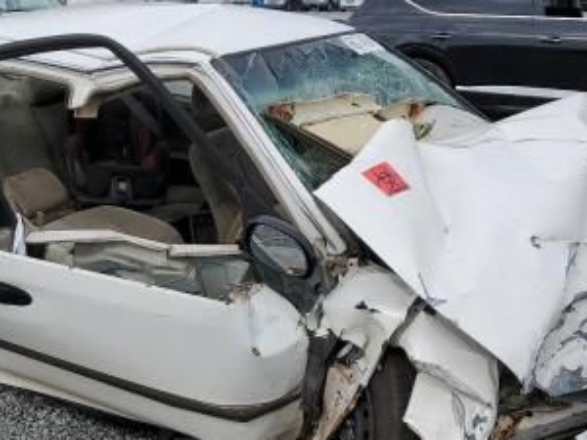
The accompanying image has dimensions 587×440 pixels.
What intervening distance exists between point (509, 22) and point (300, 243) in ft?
24.0

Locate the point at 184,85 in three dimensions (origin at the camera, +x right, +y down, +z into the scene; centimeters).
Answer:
(-37, -46, 317)

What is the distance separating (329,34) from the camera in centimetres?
383

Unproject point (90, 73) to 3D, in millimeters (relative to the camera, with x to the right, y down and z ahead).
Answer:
(-682, -492, 3111)

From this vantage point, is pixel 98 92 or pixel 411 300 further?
pixel 98 92

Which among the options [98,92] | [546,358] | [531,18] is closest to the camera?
[546,358]

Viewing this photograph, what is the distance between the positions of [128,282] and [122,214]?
661 mm

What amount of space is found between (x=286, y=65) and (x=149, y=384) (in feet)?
4.17

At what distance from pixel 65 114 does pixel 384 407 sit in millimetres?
2095

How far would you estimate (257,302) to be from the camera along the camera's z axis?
2715 millimetres

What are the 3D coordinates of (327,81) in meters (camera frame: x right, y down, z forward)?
(0.12, -0.52, 3.53)

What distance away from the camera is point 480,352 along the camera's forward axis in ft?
8.35

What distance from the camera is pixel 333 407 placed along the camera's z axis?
106 inches

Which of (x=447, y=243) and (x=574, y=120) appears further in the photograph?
(x=574, y=120)

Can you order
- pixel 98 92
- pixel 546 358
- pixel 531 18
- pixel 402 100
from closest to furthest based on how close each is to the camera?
pixel 546 358 → pixel 98 92 → pixel 402 100 → pixel 531 18

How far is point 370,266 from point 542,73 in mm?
6964

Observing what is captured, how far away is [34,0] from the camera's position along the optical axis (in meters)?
14.8

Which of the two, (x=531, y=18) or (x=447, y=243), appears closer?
(x=447, y=243)

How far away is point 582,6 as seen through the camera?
9297 mm

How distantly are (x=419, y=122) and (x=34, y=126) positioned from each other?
62.6 inches

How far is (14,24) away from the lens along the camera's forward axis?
372 centimetres

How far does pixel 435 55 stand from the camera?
970 centimetres

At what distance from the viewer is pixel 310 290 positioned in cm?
274
